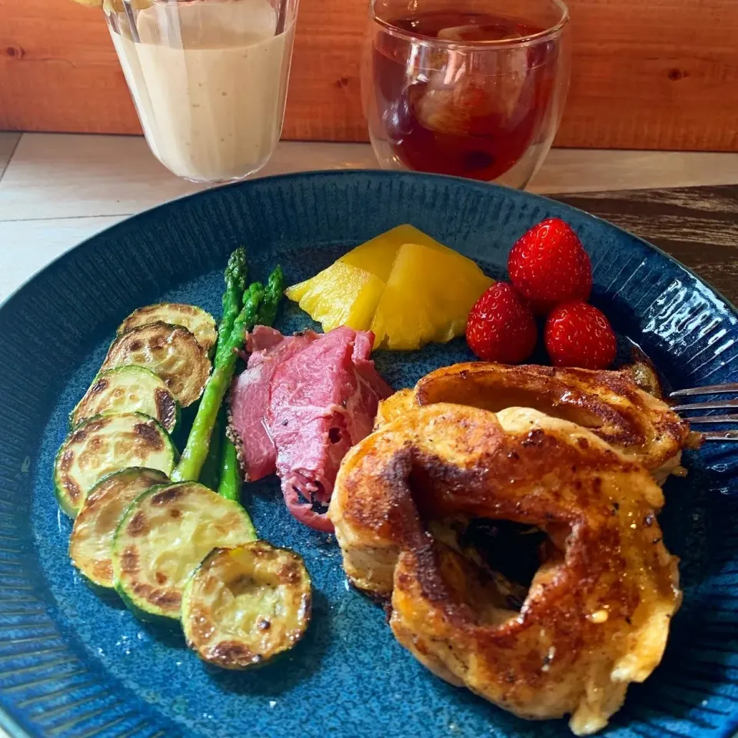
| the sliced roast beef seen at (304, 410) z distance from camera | 14.1 in |
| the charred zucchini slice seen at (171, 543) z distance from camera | 12.1 in |
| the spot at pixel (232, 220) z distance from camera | 16.3 in |
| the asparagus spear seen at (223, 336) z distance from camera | 15.0 in |
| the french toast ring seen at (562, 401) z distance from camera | 13.0 in |
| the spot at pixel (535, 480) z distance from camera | 11.3 in |
